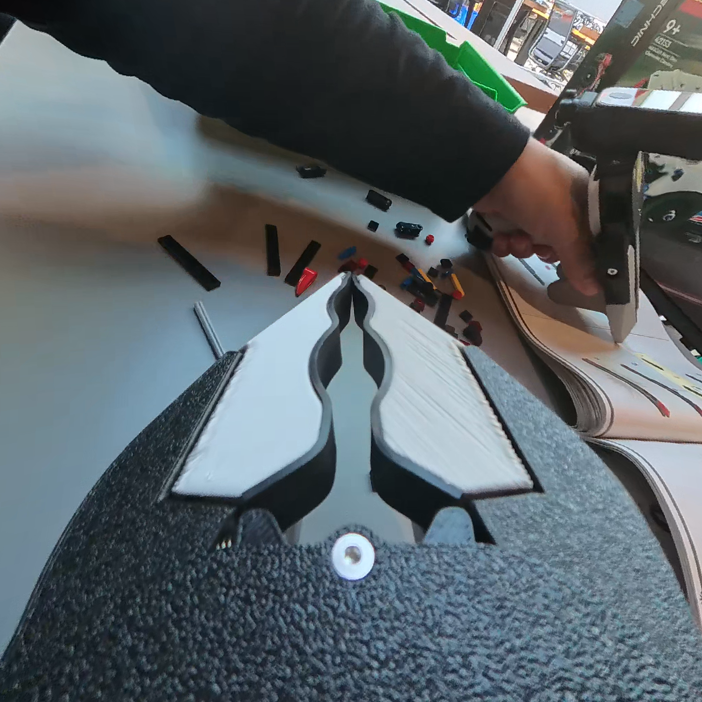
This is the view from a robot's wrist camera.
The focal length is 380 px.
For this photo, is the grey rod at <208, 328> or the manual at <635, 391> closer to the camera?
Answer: the grey rod
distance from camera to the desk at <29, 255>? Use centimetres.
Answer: 19.1 cm
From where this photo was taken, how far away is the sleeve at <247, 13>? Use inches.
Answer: 7.4 in
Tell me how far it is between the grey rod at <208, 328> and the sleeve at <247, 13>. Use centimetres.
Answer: 17.2 cm
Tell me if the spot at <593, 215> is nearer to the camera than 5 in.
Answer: no
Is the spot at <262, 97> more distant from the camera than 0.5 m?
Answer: no
